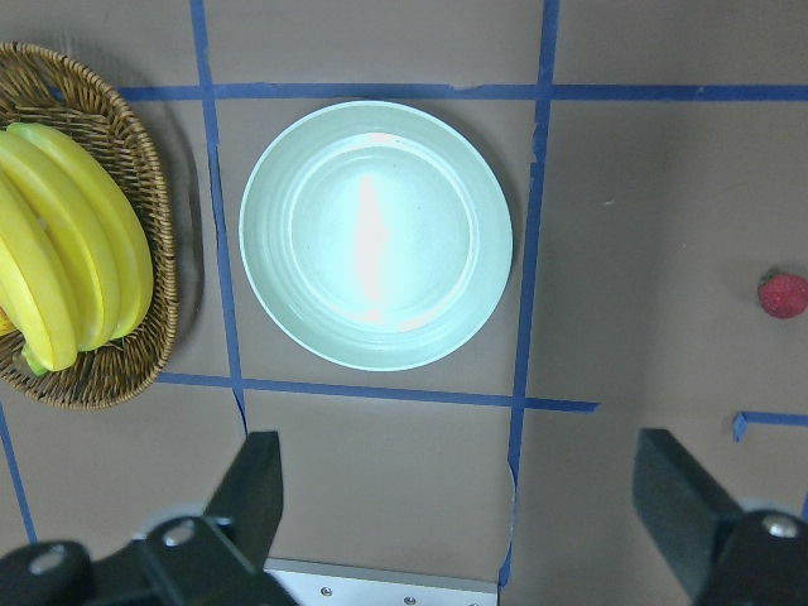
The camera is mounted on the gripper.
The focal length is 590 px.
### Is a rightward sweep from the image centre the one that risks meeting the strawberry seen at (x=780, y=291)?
yes

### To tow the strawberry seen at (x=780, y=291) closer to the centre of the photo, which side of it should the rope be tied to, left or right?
left

